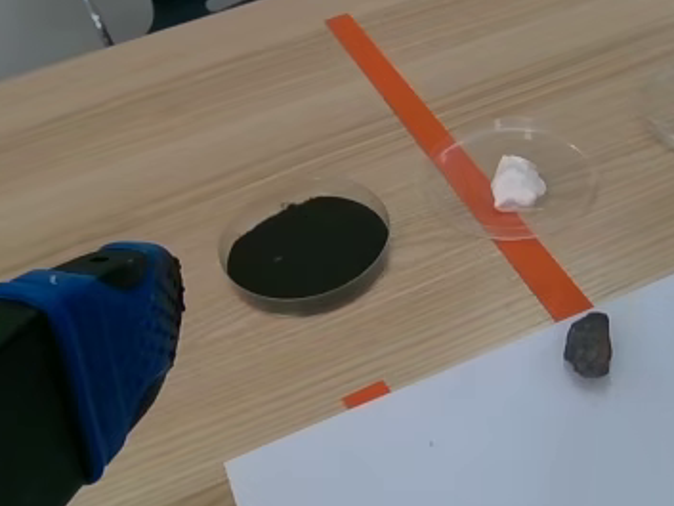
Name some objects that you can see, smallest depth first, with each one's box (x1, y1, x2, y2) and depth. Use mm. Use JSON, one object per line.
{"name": "white chunk", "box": [491, 155, 546, 212], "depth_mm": 387}
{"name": "black powder", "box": [227, 197, 390, 300], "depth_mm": 388}
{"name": "petri dish", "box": [218, 178, 391, 315], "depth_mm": 389}
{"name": "petri dish", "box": [422, 118, 596, 241], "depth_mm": 410}

